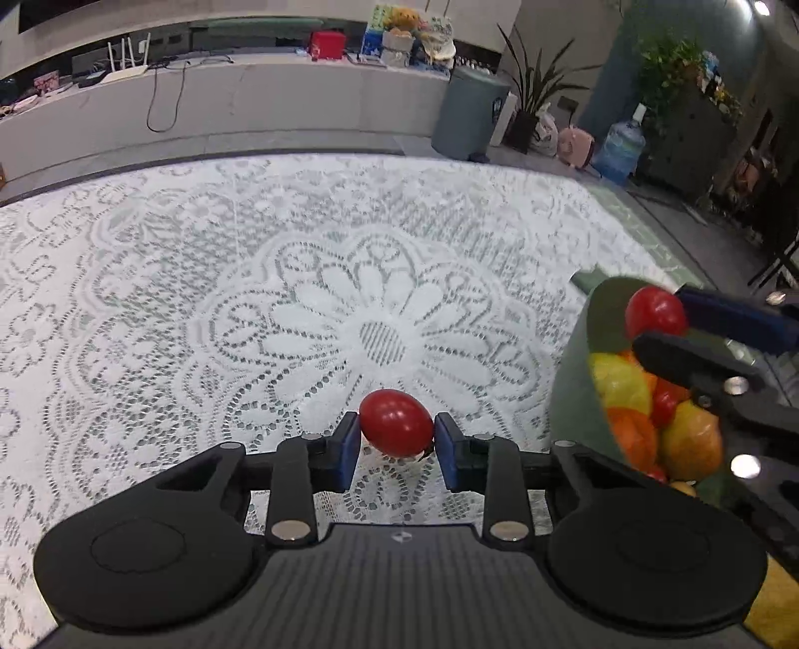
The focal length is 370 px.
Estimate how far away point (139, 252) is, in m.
0.242
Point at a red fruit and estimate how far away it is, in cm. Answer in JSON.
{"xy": [664, 402], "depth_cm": 20.4}
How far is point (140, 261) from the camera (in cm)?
23.8
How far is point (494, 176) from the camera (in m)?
0.463
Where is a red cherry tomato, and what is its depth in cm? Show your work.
Position in the image: (395, 422)
Edges: (396, 390), (396, 457)
Apparent size = 457 - 390 = 67 px
Actual size ≈ 2.8 cm
Distance = focal length × actual size / apparent size = 370 × 2.8 / 67 = 15.5 cm
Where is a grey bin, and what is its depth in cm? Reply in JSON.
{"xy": [475, 95], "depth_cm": 125.6}
